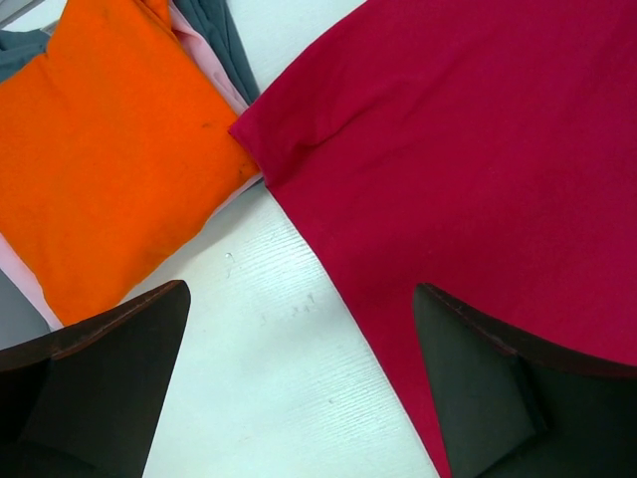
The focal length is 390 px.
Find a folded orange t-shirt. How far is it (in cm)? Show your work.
Location: (110, 168)
Edges: (25, 66), (182, 245)
Size in the image = √((182 - 25)² + (245 - 66)²) = 238 px
Actual size ≈ 18.4 cm
Distance from the camera = focal length · actual size / size in the image = 390 · 18.4 / 238 = 30.2 cm
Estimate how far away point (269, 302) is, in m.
0.341
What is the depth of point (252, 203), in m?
0.343
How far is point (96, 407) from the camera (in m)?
0.088
